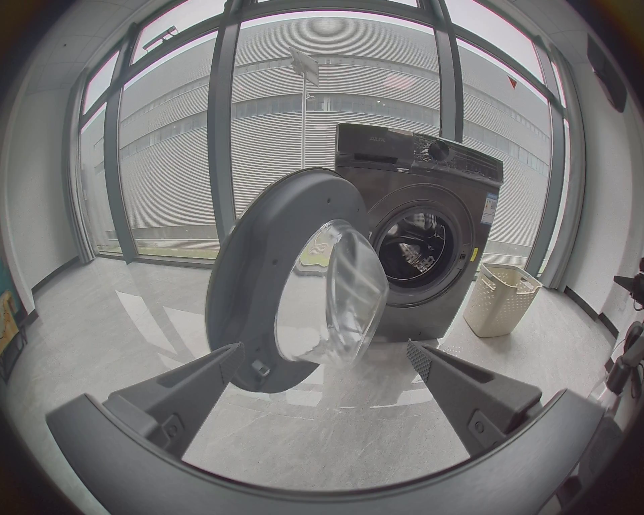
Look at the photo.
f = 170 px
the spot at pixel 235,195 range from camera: 112.0cm
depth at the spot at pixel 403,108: 81.3cm
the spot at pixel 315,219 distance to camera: 23.6cm
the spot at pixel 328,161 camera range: 99.6cm
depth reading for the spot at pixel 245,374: 19.4cm
